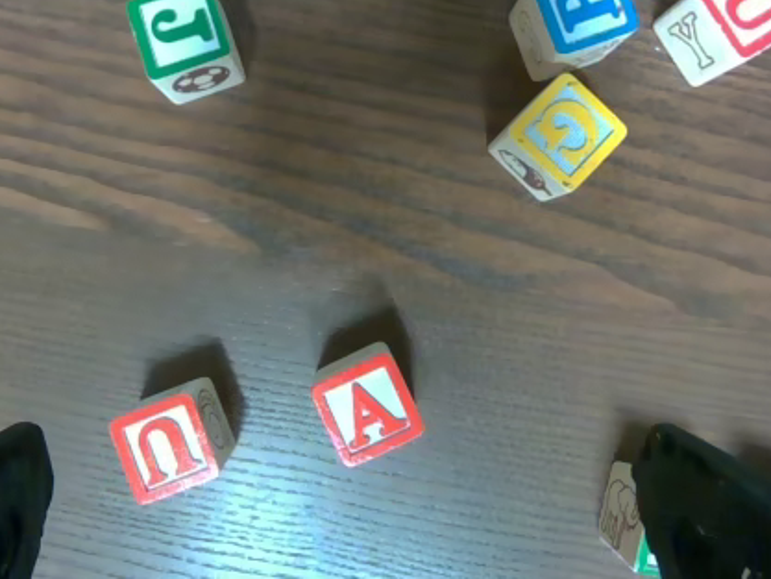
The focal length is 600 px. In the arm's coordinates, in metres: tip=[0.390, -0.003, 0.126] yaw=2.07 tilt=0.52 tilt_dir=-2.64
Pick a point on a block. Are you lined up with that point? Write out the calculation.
Block: pixel (746, 8)
Going straight down, the gripper lands at: (333, 366)
Gap right in the picture ≈ 0.138 m
Gap up in the picture ≈ 0.123 m
Picture right, in the arm's axes = (cos(yaw), sin(yaw)) = (cos(2.07), sin(2.07)) = (-0.479, 0.878)
Picture up, in the arm's axes = (-sin(yaw), cos(yaw)) = (-0.878, -0.479)
Move = gap right · picture right + gap up · picture up = 0.138 · (-0.479, 0.878) + 0.123 · (-0.878, -0.479) = (-0.174, 0.062) m
Goal = tip + move = (0.390, -0.003) + (-0.174, 0.062) = (0.216, 0.059) m
Length of the move = √((-0.174)² + 0.062²) = 0.185 m
Lined up (within 0.02 m)? 0.185 ≥ 0.02, so no
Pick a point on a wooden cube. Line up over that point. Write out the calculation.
Wooden cube: pixel (564, 134)
Going straight down, the gripper lands at: (333, 366)
Gap right in the picture ≈ 0.076 m
Gap up in the picture ≈ 0.079 m
Picture right, in the arm's axes = (cos(yaw), sin(yaw)) = (cos(2.07), sin(2.07)) = (-0.479, 0.878)
Picture up, in the arm's axes = (-sin(yaw), cos(yaw)) = (-0.878, -0.479)
Move = gap right · picture right + gap up · picture up = 0.076 · (-0.479, 0.878) + 0.079 · (-0.878, -0.479) = (-0.106, 0.029) m
Goal = tip + move = (0.390, -0.003) + (-0.106, 0.029) = (0.284, 0.026) m
Length of the move = √((-0.106)² + 0.029²) = 0.110 m
Lined up before moving (within 0.02 m)? 0.110 ≥ 0.02, so no
